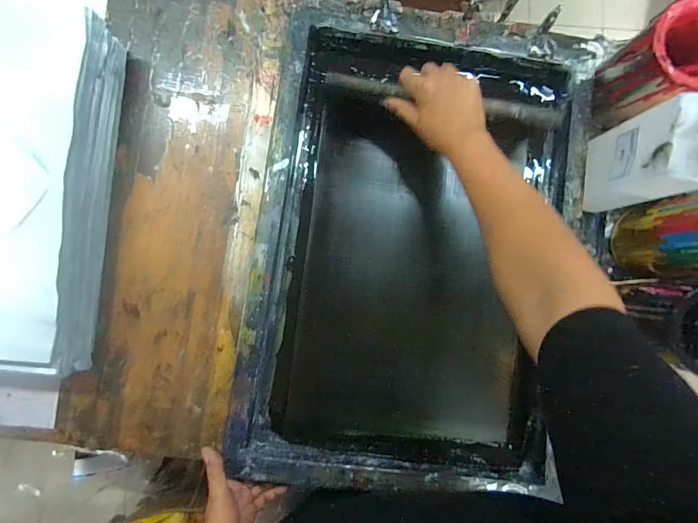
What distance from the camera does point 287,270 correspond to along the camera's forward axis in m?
0.522

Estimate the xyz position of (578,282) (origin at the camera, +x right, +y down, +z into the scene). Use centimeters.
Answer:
(19.1, 1.8, 29.1)

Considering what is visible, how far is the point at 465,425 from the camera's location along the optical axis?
1.632 ft

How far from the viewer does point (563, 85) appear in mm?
533

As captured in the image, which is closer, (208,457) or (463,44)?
(208,457)

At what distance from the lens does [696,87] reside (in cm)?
45.8

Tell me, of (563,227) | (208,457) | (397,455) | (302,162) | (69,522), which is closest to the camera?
(563,227)

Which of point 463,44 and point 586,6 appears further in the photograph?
point 586,6

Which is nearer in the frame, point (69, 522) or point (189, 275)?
point (189, 275)

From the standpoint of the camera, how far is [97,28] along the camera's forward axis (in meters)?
0.499

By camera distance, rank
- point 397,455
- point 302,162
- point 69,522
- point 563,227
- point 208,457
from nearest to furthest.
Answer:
point 563,227, point 208,457, point 397,455, point 302,162, point 69,522

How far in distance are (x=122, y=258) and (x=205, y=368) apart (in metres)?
0.211

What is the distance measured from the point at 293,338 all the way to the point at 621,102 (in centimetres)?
58.4

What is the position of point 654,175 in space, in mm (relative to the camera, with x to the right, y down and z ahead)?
(344, -96, 398)

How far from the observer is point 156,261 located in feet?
1.833

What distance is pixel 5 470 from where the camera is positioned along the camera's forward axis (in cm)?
136.5

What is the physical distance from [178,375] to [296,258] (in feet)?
0.858

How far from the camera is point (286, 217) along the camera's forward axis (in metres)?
0.529

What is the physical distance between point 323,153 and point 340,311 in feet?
0.782

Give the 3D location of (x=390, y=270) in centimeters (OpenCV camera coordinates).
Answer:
(6.4, 1.5, 54.9)

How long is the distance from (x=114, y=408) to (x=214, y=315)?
0.211 meters

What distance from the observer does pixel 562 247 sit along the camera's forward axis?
0.316 m

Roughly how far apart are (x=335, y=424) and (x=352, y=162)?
0.384 metres
